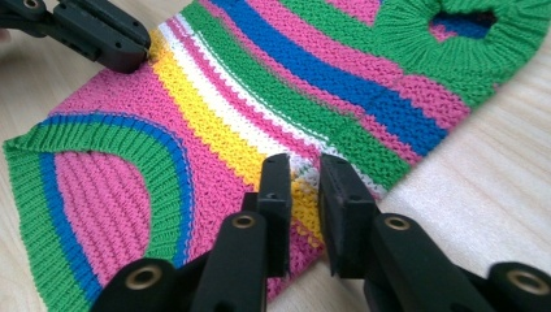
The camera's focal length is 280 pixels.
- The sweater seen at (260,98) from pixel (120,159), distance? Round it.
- 0.08 meters.
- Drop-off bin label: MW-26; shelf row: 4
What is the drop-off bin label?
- MW-26
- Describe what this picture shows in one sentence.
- Black robot grippers are positioned over a small, colorful striped knitted garment lying on a light wood-grain surface.
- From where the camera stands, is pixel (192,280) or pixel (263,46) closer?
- Pixel (192,280).
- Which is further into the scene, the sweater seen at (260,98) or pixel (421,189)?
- The sweater seen at (260,98).
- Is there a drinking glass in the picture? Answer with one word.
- No
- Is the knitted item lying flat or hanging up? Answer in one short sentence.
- It is lying flat on the surface.
